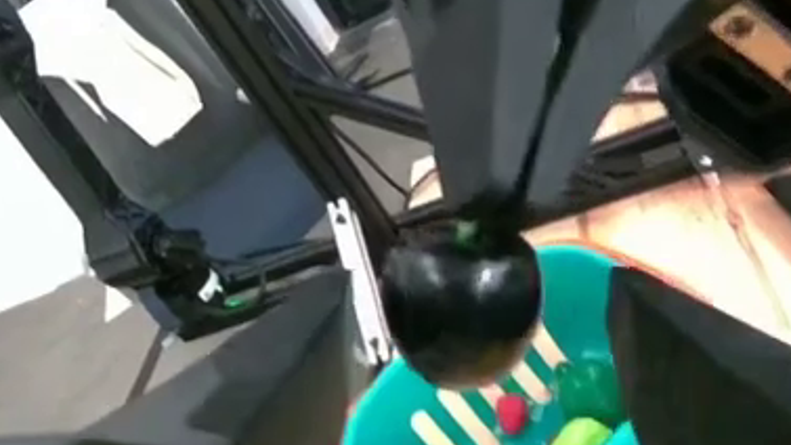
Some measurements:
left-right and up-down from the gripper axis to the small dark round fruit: 0.5cm to the left, then 0.7cm up
